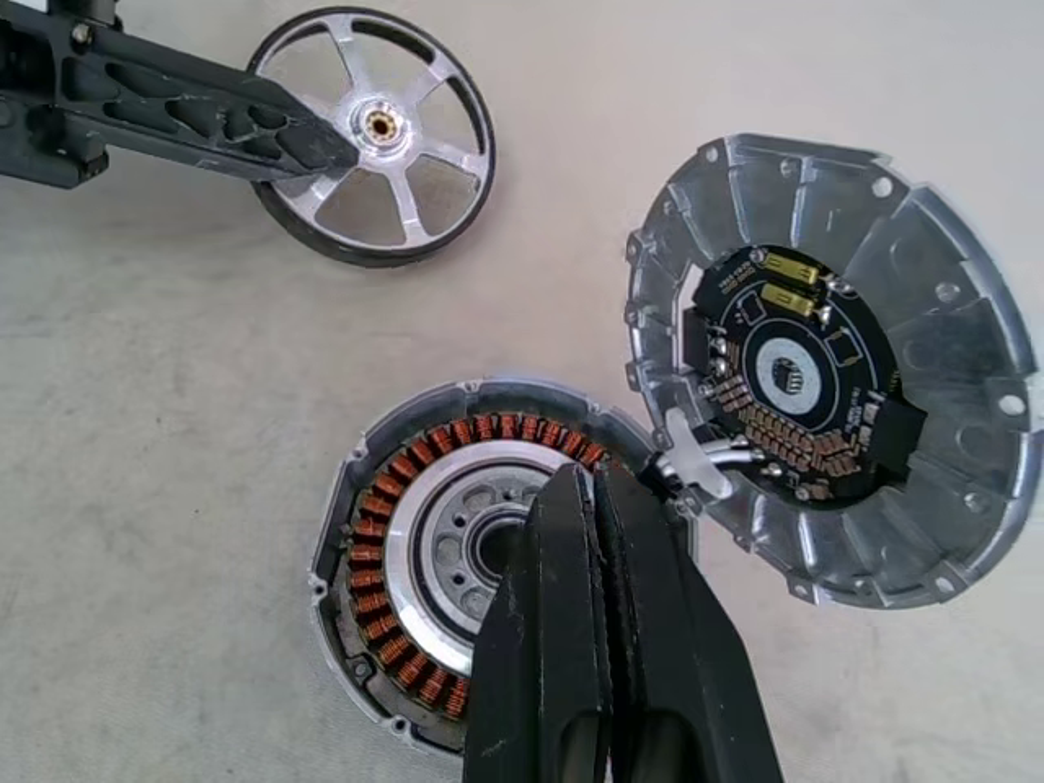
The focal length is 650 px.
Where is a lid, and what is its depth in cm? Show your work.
Location: (832, 367)
Opposite edges: (661, 193), (1011, 543)
Span in the image = √((1011 − 661)² + (543 − 193)²) = 495 px
Actual span ≈ 7.7 cm
Distance = focal length × actual span ÷ span in the image = 650 × 7.7 ÷ 495 = 10.1 cm
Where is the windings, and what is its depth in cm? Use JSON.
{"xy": [369, 553], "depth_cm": 13.9}
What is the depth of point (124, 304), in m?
0.185
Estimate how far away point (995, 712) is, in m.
0.151
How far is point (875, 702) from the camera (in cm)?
14.9
